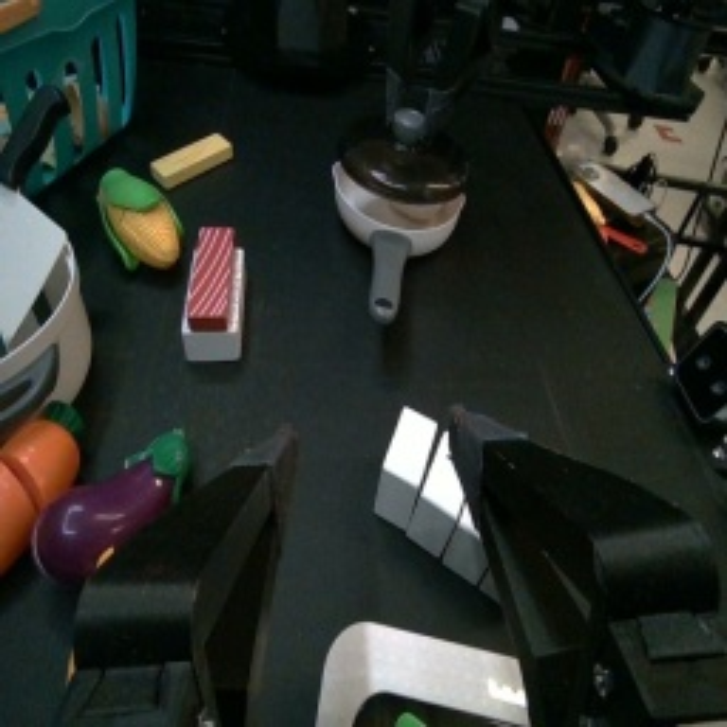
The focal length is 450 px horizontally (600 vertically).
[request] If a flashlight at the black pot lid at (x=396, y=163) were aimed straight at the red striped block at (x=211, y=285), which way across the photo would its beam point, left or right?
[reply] Left
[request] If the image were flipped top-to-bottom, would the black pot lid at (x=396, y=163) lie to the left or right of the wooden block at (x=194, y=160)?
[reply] Right
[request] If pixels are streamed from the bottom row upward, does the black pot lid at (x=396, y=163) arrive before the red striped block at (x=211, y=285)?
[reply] No
